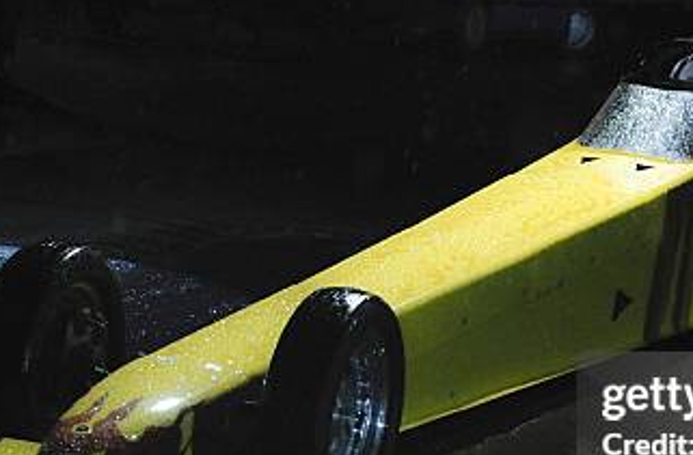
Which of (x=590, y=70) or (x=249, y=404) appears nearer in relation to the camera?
(x=249, y=404)

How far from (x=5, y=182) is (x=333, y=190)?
2.07 m

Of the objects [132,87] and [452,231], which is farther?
[132,87]

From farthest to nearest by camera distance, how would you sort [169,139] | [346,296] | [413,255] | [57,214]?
[169,139] → [57,214] → [413,255] → [346,296]

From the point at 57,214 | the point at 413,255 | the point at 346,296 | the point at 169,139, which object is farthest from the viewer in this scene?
the point at 169,139

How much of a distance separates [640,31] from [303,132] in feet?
41.5

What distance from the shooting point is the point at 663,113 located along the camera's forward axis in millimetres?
8662

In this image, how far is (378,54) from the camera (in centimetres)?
2146

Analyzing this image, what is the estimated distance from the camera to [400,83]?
1932 cm

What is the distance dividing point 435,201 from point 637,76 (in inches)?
159

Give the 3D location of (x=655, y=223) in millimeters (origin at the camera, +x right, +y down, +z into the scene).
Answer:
(1237, -18, 8080)

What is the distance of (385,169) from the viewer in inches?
555

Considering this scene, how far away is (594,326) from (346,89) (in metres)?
10.9

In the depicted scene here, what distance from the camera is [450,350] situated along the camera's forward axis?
6.93 metres

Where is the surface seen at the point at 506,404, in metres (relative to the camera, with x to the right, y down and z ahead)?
(0.63, 0.70, 7.96)

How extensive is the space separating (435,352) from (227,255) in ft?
13.0

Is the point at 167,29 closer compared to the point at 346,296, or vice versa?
the point at 346,296

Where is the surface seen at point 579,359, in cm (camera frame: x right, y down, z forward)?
(89, 50, 770)

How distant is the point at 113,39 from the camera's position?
68.8 feet

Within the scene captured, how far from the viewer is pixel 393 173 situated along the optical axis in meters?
13.9

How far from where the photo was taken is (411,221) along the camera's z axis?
39.9 feet

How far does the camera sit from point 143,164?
13.5 metres

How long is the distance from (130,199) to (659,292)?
478cm
